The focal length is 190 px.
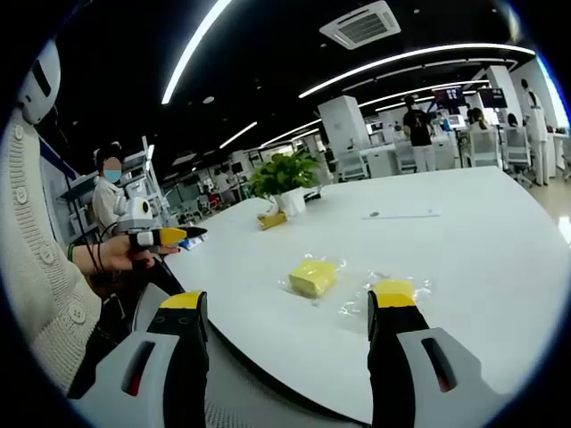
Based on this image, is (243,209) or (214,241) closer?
(214,241)

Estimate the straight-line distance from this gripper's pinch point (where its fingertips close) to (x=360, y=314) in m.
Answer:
0.231

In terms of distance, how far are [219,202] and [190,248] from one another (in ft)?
16.797

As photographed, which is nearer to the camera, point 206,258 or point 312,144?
point 206,258

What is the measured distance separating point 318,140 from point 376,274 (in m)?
5.778

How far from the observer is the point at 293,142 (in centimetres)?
550.9

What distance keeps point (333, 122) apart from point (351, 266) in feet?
19.257

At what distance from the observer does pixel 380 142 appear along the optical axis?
5.100 m

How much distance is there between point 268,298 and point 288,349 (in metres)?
0.165

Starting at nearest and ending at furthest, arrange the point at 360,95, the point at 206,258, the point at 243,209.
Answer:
the point at 206,258, the point at 243,209, the point at 360,95

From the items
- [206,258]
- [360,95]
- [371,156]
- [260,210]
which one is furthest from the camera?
[360,95]

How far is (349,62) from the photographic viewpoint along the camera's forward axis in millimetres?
2955

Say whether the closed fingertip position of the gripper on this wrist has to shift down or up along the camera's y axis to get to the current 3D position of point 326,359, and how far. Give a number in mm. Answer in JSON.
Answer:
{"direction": "down", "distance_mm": 171}

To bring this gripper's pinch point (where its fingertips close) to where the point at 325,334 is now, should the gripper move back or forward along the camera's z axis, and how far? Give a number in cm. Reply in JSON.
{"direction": "forward", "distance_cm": 13.6}

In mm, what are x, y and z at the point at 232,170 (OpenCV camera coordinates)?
(-1705, -1260, 5660)

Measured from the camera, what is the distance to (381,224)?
22.11 inches

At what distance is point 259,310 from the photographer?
1.232ft

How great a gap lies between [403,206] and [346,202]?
0.316m

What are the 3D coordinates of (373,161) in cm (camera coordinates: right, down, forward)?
(155.0, -87.6, 303.6)

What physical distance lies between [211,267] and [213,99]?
12.118ft

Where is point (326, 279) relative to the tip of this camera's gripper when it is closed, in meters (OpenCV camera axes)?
(0.069, 0.086, 0.234)

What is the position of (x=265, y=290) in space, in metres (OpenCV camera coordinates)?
(-0.054, 0.203, 0.447)

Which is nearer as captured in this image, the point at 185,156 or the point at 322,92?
the point at 322,92

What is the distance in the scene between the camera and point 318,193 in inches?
45.15

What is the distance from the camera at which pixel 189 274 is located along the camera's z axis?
0.676 metres

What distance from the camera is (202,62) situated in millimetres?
1917

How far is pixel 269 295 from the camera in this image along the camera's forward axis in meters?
0.421
